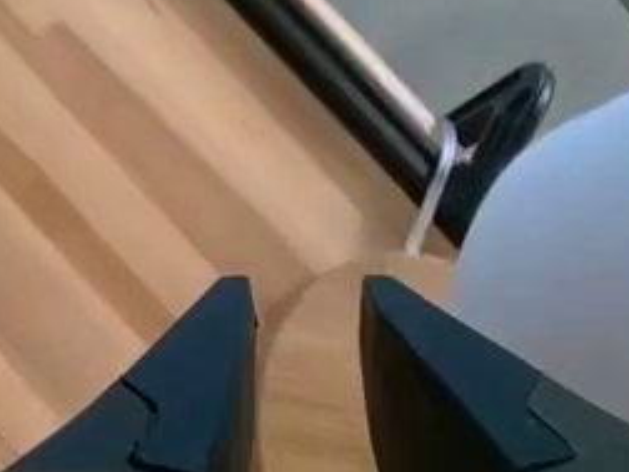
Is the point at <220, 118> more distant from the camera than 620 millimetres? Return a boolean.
False
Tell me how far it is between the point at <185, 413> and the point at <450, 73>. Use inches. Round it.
62 inches
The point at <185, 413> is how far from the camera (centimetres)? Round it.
7 centimetres
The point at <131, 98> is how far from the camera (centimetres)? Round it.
36 centimetres
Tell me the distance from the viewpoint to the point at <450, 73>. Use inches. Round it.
62 inches
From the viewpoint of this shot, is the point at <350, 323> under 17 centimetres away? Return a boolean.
False
